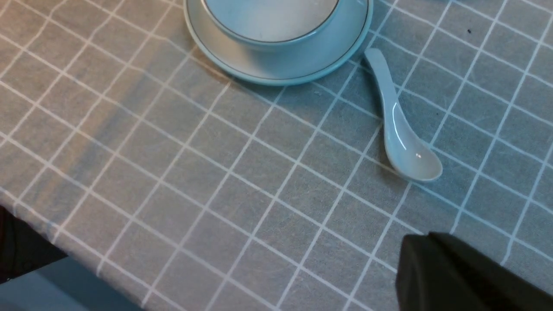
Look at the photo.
<question>From this vantage point, how far off is the spot at pixel column 295, row 67?
1) 36cm 2) 56cm</question>
<answer>1) 36cm</answer>
<question>From this vantage point, how far off is the spot at pixel column 112, row 34?
1) 15cm 2) 39cm 3) 24cm 4) 10cm</question>
<answer>2) 39cm</answer>
<question>From this vantage point, how far off is the spot at pixel column 505, row 91?
1) 181cm 2) 18cm 3) 38cm 4) 83cm</question>
<answer>3) 38cm</answer>
